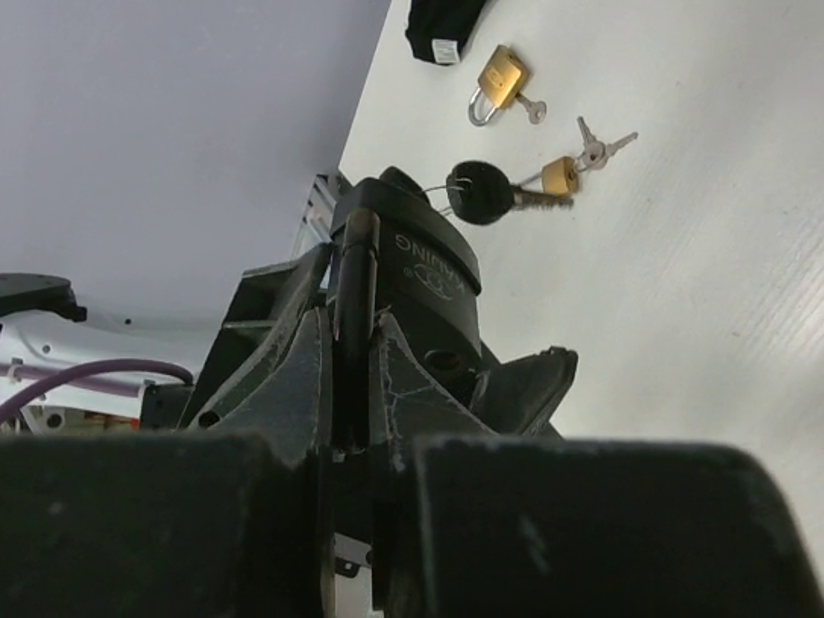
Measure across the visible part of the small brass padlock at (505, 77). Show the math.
Actual span ≈ 5.6 cm
Opposite edges: (504, 46), (506, 108)
Span in the image = √((506 − 504)² + (108 − 46)²) = 62 px
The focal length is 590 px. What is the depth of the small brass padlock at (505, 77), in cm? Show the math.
Distance = focal length × actual span / span in the image = 590 × 5.6 / 62 = 53.3 cm
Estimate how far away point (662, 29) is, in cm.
41.2
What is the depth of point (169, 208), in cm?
84.6
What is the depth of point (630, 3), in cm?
43.6
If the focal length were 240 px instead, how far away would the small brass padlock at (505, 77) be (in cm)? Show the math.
Distance = focal length × actual span / span in the image = 240 × 5.6 / 62 = 21.7 cm
